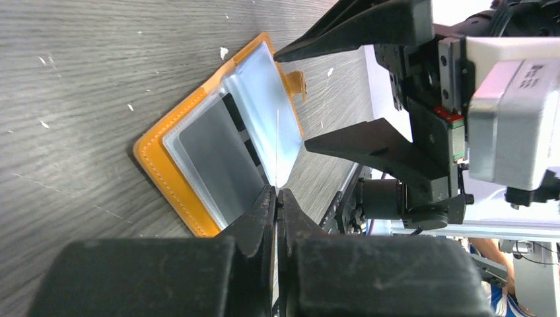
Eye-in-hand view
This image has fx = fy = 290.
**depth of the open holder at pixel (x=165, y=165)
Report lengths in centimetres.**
13.9

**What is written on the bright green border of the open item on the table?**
The border is orange, not green.

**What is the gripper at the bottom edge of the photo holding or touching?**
A thin white or clear card-like piece

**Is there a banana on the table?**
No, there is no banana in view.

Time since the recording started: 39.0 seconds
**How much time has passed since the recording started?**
39.0 seconds

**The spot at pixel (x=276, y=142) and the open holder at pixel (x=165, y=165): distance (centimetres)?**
10.3

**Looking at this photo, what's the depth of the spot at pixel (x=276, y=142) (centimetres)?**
22.6

